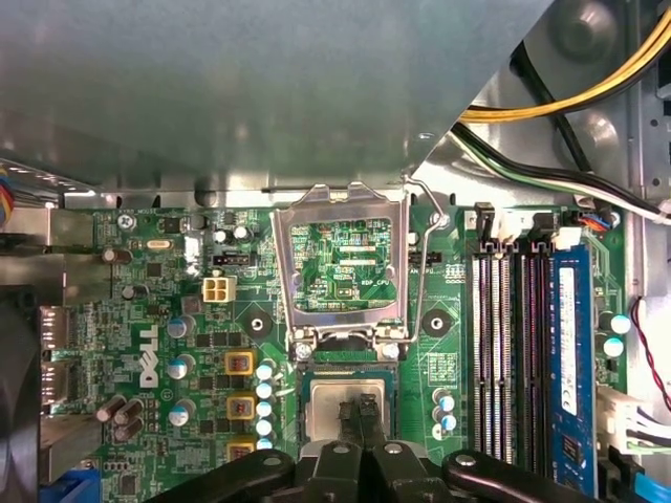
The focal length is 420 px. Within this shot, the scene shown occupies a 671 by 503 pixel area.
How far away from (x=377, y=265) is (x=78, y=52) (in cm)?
13.0

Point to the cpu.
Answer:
(327, 402)

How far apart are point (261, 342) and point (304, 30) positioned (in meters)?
0.137

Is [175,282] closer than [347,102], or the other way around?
[347,102]

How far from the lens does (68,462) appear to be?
0.496ft

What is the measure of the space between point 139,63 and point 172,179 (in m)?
0.096

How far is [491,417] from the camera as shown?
0.561 ft

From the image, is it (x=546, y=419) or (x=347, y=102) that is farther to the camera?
(x=546, y=419)

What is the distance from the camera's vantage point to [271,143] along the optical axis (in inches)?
4.53

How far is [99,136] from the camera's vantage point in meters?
0.108

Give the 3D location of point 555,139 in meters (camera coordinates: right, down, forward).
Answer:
(0.099, -0.053, 0.187)

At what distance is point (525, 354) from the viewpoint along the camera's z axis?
16.7cm

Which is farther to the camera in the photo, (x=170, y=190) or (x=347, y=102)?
(x=170, y=190)

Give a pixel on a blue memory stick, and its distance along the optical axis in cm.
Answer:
(566, 347), 15.4 cm

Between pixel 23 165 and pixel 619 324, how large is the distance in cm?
22.5

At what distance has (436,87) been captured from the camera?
0.258 feet

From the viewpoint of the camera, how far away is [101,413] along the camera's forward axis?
163 mm

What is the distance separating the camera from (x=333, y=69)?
2.82 inches

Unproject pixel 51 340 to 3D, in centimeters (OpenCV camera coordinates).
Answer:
(-11.7, 3.4, 16.9)
